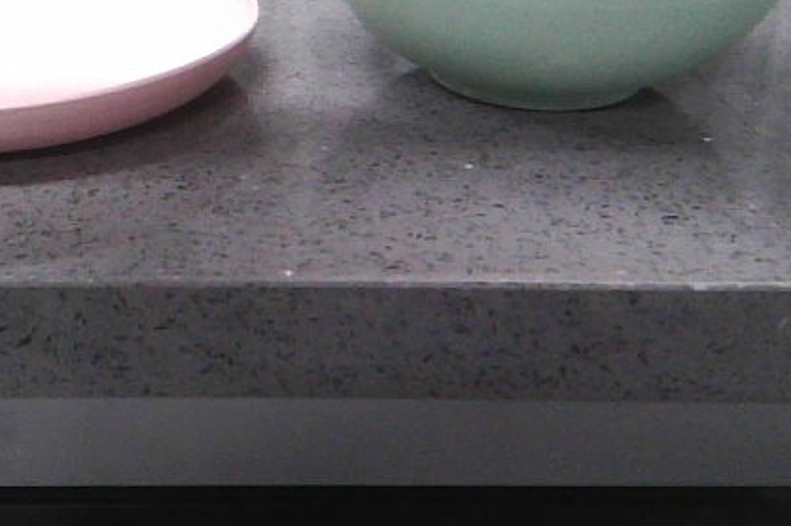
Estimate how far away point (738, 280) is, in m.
0.250
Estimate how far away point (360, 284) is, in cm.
25.1
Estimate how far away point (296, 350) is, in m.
0.258
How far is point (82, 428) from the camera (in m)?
0.293
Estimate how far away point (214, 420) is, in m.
0.292
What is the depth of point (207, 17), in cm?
42.5
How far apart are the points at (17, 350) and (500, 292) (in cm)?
13.4
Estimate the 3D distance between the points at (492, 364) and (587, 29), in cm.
10.9
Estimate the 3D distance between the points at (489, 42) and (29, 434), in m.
0.194
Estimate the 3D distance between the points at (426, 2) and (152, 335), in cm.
13.9
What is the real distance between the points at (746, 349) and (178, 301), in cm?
15.6
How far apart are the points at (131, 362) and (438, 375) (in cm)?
8.6
